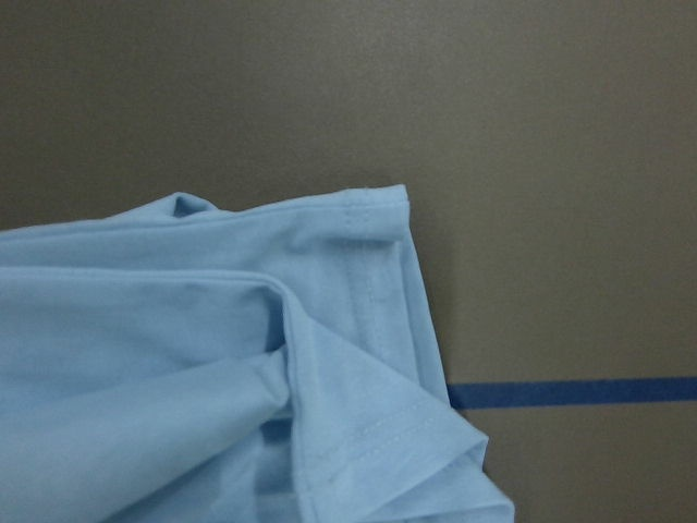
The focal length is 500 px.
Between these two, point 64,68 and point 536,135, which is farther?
point 536,135

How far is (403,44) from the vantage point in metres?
0.178

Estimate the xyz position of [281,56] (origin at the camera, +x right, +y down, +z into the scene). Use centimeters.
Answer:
(-2.3, -7.0, 17.2)

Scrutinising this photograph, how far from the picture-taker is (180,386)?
15.5cm

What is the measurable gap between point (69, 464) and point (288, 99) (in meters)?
0.130

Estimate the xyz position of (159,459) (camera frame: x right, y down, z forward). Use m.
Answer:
(-0.055, 0.057, 0.145)

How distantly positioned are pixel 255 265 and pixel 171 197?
0.035 metres

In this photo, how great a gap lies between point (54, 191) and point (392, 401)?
13.1 cm

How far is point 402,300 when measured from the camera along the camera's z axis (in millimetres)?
179

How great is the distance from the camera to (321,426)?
0.539 feet

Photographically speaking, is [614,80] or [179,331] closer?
[179,331]

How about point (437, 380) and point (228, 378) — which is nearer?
point (228, 378)

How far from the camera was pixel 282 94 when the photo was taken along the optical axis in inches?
6.81

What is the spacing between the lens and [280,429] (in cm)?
16.5

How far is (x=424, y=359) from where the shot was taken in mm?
183

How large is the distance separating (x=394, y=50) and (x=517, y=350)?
4.69 inches

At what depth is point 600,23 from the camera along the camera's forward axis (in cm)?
19.0

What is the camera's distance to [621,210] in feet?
0.638

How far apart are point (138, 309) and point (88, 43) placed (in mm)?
87

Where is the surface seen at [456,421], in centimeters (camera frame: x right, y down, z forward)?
(3.7, 5.6, 17.6)

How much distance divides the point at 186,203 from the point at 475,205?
0.102 m
